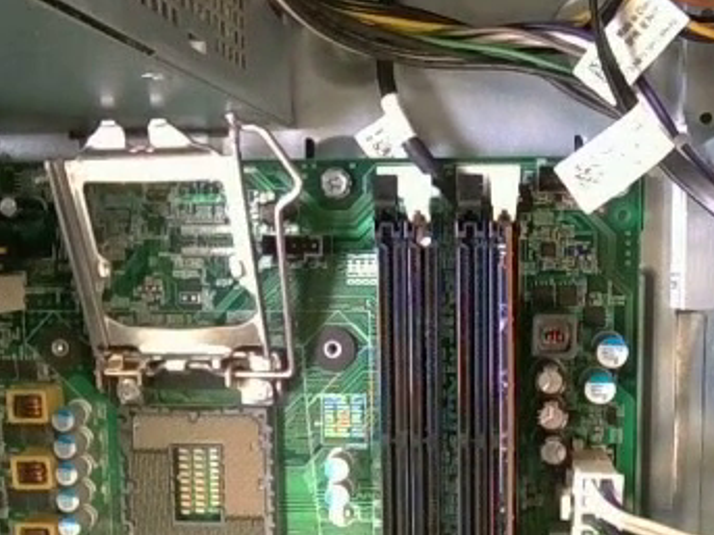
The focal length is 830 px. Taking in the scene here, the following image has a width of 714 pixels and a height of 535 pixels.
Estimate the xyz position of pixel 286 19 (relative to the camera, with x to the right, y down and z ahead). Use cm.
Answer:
(-1.8, -6.5, 22.5)

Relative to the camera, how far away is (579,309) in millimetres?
210

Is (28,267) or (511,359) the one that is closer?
(511,359)

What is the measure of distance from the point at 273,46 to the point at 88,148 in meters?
0.051

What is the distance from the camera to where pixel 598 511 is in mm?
186

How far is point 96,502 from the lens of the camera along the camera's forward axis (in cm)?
23.4

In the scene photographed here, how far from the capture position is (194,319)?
0.746ft

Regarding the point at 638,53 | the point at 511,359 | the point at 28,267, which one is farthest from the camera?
the point at 28,267

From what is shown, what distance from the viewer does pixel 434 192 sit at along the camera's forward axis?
0.202 meters

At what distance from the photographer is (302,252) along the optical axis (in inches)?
8.32

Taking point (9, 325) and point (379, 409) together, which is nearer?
point (379, 409)

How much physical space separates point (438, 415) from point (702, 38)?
0.362 ft

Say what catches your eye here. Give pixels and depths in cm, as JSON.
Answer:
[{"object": "CPU socket", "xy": [198, 477], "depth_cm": 22.8}]

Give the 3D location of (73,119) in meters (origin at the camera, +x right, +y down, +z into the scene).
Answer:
(-0.067, -0.035, 0.210)

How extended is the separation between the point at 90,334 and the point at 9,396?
0.030m

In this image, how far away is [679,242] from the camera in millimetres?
210

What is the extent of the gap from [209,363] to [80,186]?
0.054 m

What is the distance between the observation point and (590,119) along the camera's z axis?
0.217 m
